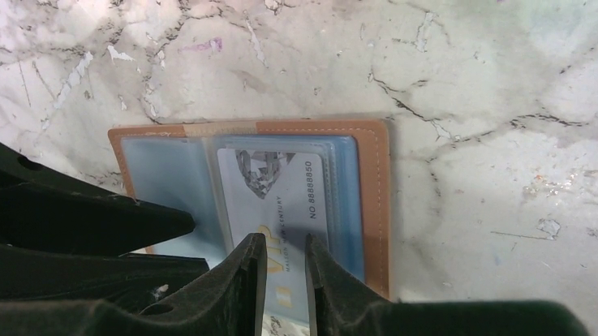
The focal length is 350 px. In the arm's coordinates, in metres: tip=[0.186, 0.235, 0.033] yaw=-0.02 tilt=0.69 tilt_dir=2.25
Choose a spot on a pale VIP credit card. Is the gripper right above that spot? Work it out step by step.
Pale VIP credit card: pixel (273, 180)
Spot straight below the gripper: (297, 231)
Gap right in the picture ≈ -0.011 m
Gap up in the picture ≈ 0.023 m
Picture right, in the arm's axes = (cos(yaw), sin(yaw)) = (cos(-0.02), sin(-0.02)) = (1.000, -0.020)
Picture up, in the arm's axes = (-sin(yaw), cos(yaw)) = (0.020, 1.000)
Move = gap right · picture right + gap up · picture up = -0.011 · (1.000, -0.020) + 0.023 · (0.020, 1.000) = (-0.011, 0.023) m
New position = tip + move = (0.186, 0.235) + (-0.011, 0.023) = (0.175, 0.258) m
Distance to move = √((-0.011)² + 0.023²) = 0.025 m
Lined up (within 0.02 m)? 0.025 ≥ 0.02, so no
